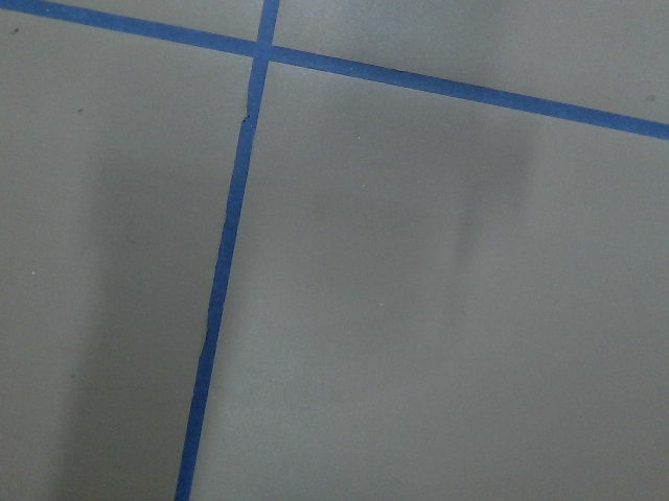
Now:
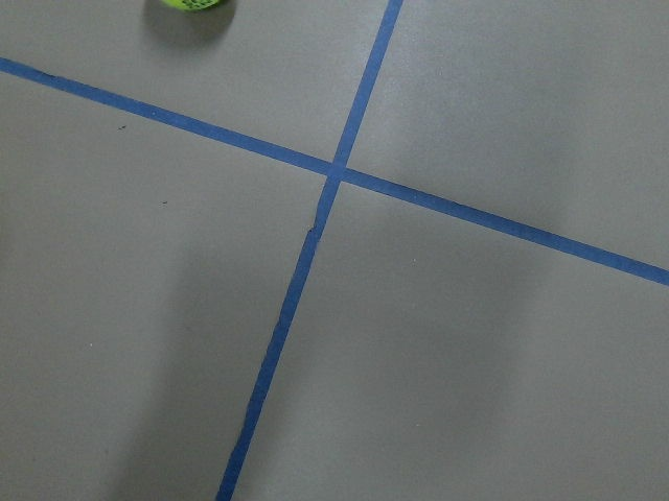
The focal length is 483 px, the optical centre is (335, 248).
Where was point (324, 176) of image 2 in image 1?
[250, 58]
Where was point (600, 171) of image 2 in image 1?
[544, 16]
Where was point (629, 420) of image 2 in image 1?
[587, 269]
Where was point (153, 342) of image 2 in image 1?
[97, 261]
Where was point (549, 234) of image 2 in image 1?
[495, 91]
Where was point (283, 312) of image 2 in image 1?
[229, 211]
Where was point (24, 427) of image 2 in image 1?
out of view
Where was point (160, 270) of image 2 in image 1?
[89, 185]
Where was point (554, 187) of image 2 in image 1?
[497, 39]
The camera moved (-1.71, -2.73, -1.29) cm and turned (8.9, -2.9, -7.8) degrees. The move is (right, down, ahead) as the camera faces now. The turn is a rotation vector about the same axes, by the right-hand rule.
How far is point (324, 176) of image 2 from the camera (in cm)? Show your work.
Match in image 1: (250, 58)
Lens distortion: small
With the camera's turn undone = (250, 58) rotated by (-8.9, 2.9, 7.8) degrees = (299, 133)
Parallax in y = 133 - 176 = -43 px
Pixels from centre = 133 - 248 = -115 px
Depth = (focal length · move down - pixels from centre · move ahead) / parallax = (483 · (-2.73) - (-115) · (-1.29)) / (-43) = (-1318.59 - 148.35) / (-43) = -1466.94 / (-43) = 34.1 cm
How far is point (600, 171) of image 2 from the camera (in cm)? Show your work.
Match in image 1: (544, 16)
Lens distortion: small
With the camera's turn undone = (544, 16) rotated by (-8.9, 2.9, 7.8) degrees = (585, 128)
Parallax in y = 128 - 171 = -43 px
Pixels from centre = 128 - 248 = -120 px
Depth = (focal length · move down - pixels from centre · move ahead) / parallax = (483 · (-2.73) - (-120) · (-1.29)) / (-43) = (-1318.59 - 154.8) / (-43) = -1473.39 / (-43) = 34.3 cm
